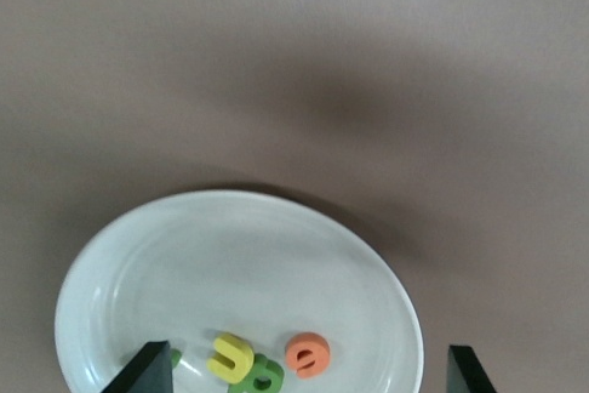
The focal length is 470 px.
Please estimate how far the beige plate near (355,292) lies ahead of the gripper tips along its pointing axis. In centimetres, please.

About 9.6 cm

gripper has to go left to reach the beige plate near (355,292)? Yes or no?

No

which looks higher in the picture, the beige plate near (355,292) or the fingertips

The beige plate near (355,292)

